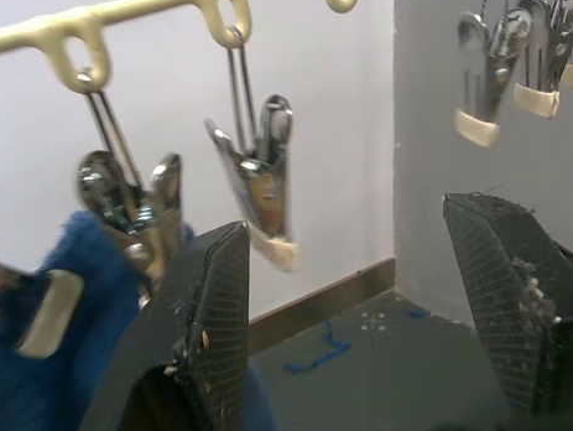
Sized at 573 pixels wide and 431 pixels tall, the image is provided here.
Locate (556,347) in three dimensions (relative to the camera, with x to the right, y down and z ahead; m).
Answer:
(0.036, 0.018, 0.064)

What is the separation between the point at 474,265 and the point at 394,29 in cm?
92.6

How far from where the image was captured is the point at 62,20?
11.1 cm

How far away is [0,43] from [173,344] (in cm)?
8.6

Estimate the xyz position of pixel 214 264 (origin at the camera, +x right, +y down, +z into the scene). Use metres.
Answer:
(-0.012, 0.008, 0.082)

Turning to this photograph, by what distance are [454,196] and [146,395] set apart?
71 millimetres

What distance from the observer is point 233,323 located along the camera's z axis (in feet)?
0.276

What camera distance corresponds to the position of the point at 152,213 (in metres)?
0.170

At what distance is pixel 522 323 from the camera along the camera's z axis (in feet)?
0.226

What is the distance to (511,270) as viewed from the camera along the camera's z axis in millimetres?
71

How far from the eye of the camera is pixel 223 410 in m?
0.074

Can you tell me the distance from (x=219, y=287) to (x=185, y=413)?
2.0 centimetres

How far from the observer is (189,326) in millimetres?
70

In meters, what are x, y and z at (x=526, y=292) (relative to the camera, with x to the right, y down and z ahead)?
(0.034, 0.011, 0.067)

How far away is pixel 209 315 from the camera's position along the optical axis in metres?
0.075

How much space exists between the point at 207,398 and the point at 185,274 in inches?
0.79

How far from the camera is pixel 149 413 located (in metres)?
0.065
